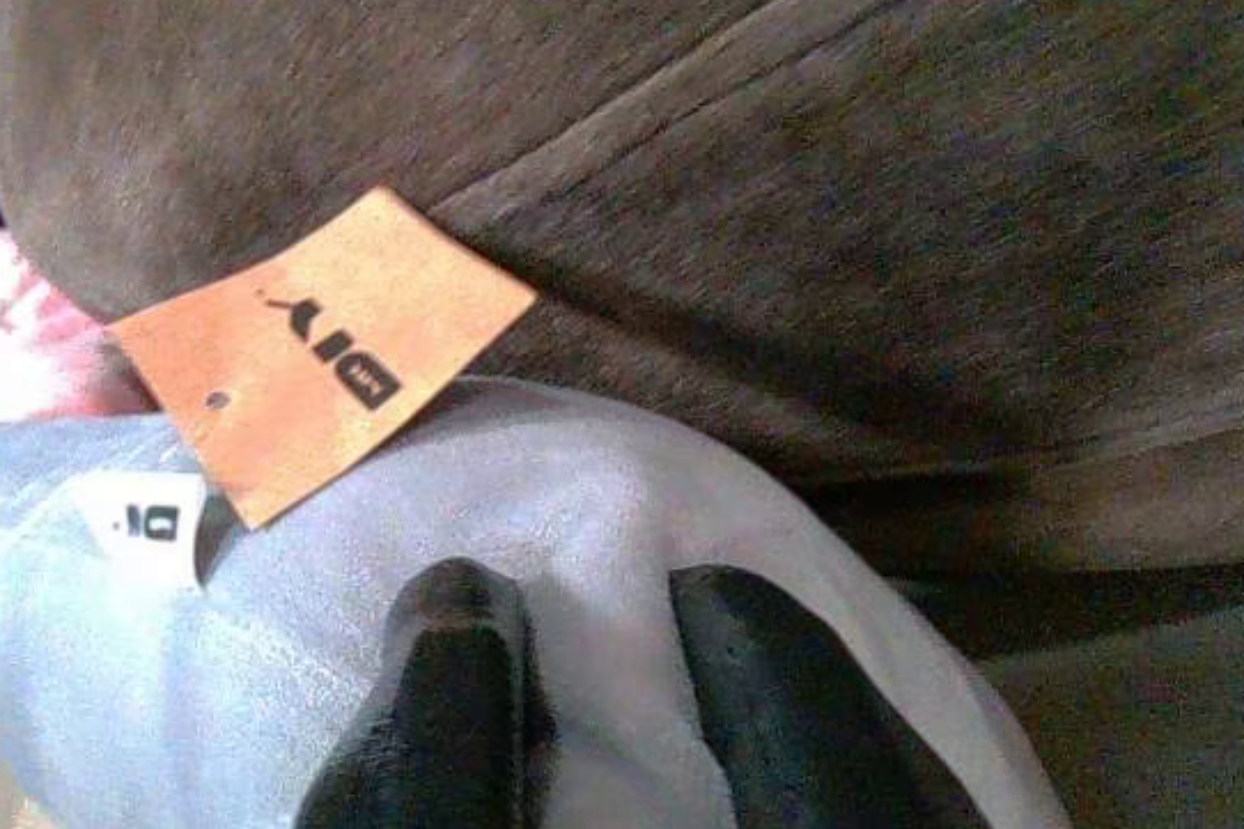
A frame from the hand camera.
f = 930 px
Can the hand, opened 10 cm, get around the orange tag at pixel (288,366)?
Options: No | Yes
Yes
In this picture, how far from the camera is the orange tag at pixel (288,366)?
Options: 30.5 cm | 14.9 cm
14.9 cm
